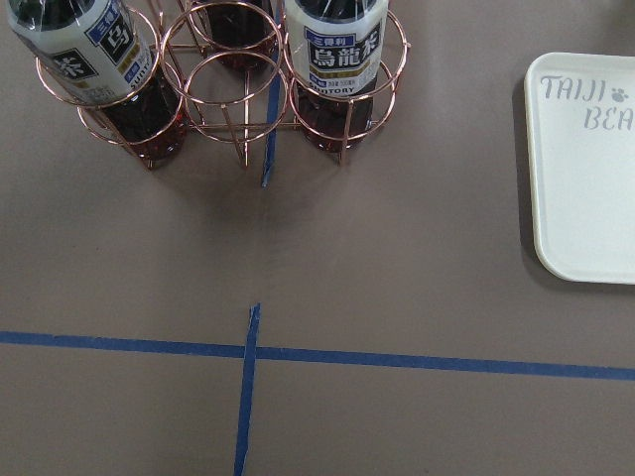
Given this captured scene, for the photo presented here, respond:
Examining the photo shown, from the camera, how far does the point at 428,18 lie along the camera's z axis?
1.532ft

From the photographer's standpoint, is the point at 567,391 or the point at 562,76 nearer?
the point at 567,391

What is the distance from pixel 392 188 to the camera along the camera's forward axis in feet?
1.382

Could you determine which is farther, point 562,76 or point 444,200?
point 562,76

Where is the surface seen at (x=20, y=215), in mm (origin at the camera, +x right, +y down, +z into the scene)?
(-270, -23, 417)

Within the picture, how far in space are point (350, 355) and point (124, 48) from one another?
0.918 ft

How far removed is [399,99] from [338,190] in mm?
111

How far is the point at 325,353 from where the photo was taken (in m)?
0.385

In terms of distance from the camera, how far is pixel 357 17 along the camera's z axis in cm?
25.7

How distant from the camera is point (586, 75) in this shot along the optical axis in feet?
1.461

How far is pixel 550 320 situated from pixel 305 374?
21.2 cm

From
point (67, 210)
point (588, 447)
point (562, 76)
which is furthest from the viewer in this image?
point (562, 76)

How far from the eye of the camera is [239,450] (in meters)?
0.367

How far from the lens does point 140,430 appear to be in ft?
1.218

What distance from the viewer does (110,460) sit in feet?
1.202

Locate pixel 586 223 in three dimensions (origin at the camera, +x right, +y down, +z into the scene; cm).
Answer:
(23.9, -1.5, 40.9)

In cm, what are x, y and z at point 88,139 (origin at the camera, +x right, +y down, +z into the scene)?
(-21.7, -9.6, 43.6)

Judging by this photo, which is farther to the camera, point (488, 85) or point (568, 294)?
point (488, 85)

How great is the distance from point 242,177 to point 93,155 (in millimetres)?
142

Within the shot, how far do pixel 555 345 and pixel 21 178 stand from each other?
497mm

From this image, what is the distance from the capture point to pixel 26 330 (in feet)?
1.286

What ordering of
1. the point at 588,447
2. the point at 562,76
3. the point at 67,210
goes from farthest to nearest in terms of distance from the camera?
1. the point at 562,76
2. the point at 67,210
3. the point at 588,447

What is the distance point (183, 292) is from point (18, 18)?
227 millimetres
